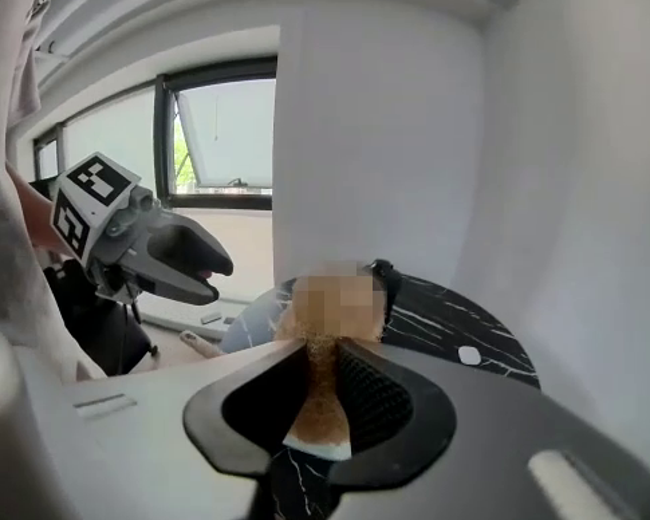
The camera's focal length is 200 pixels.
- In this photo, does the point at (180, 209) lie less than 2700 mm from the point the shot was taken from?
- Yes.
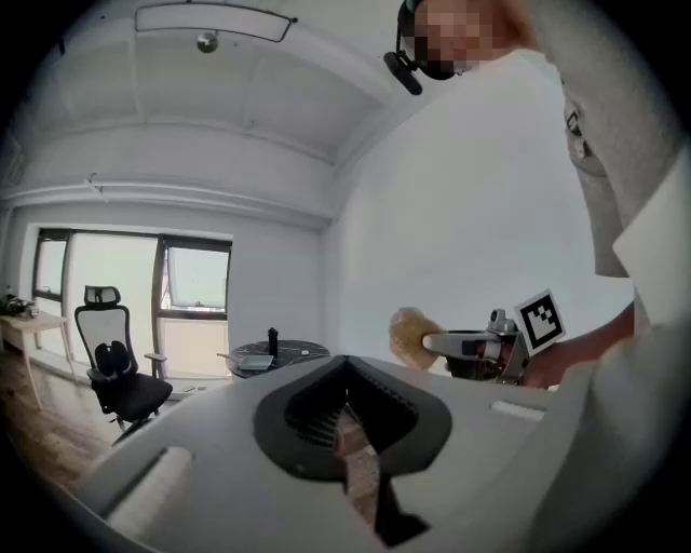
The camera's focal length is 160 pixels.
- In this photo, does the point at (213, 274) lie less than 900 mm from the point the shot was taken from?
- No.
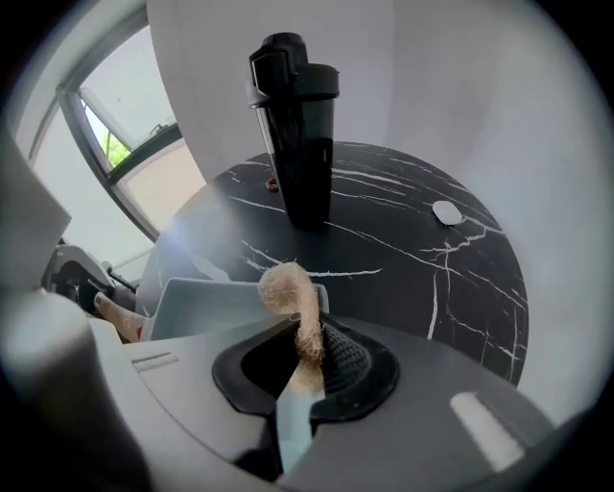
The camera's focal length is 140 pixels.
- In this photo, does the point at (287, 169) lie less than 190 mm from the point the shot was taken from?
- Yes.
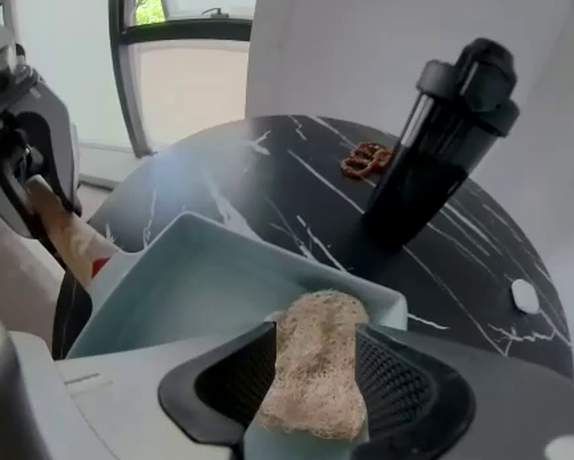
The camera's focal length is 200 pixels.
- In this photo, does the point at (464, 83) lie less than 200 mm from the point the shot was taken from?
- Yes.
